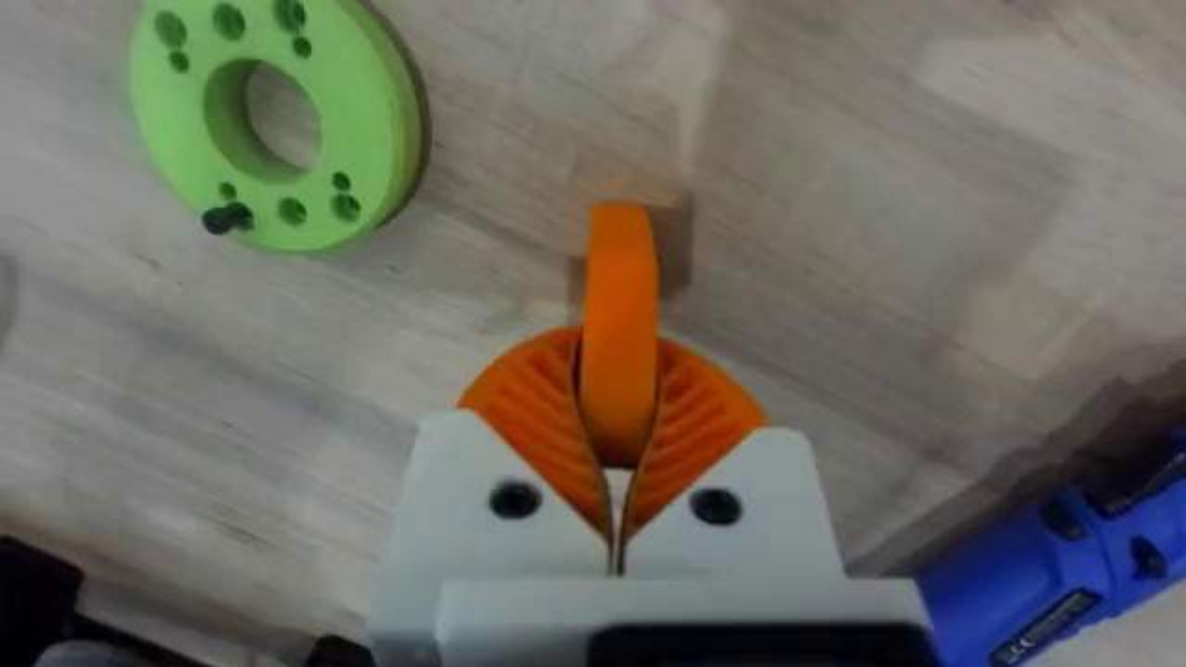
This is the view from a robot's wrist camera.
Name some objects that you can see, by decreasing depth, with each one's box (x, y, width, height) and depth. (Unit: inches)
1. blue power tool: [917, 430, 269, 237], 9.3 in
2. black screw: [202, 204, 52, 31], 8.4 in
3. green plastic disc: [130, 0, 293, 252], 8.0 in
4. black screw: [489, 482, 54, 39], 4.1 in
5. black screw: [689, 487, 54, 39], 4.0 in

